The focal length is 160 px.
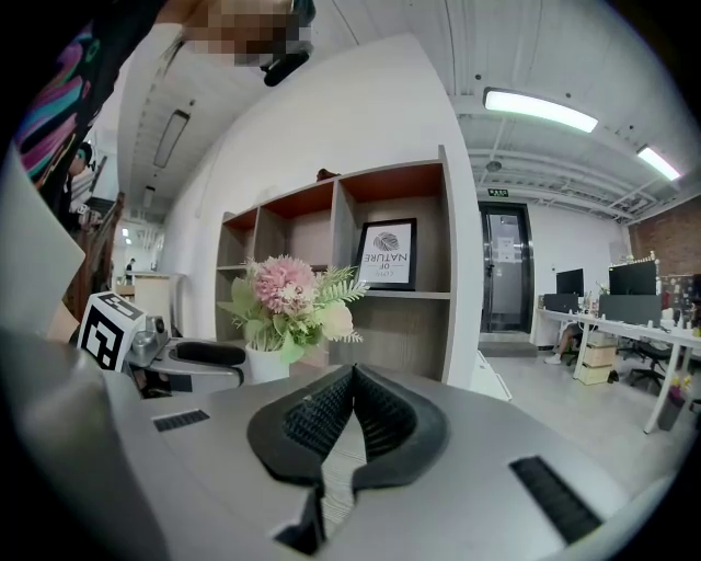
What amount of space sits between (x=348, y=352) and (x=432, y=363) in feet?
0.812

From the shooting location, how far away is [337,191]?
0.408 metres

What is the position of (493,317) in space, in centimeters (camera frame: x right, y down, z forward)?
(240.0, 65.7, 236.8)

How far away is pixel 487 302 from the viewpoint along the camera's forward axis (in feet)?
7.933

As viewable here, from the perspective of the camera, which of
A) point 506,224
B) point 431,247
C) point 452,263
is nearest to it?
point 452,263

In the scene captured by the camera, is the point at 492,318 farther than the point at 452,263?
Yes

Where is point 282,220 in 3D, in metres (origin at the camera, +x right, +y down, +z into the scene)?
(-0.296, -0.237, 0.614)

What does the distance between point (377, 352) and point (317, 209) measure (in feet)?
1.719

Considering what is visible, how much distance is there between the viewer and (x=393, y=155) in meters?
0.475

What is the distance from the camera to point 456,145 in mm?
409

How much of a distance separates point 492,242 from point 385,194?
117.15 inches

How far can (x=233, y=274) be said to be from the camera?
2.328 feet

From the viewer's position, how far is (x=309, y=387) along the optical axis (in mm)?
75

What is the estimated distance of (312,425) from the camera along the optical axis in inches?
2.55

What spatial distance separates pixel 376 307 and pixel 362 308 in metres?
0.044

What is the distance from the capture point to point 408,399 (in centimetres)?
6.3

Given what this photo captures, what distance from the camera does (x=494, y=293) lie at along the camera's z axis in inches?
92.98

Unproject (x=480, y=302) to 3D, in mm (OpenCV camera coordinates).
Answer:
(355, 67, 406)

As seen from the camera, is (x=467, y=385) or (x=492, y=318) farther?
(x=492, y=318)

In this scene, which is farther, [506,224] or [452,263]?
[506,224]

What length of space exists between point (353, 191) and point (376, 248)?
7.22 inches

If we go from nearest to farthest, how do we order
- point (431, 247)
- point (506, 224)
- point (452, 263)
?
point (452, 263) → point (431, 247) → point (506, 224)

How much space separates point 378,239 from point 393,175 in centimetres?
17.3
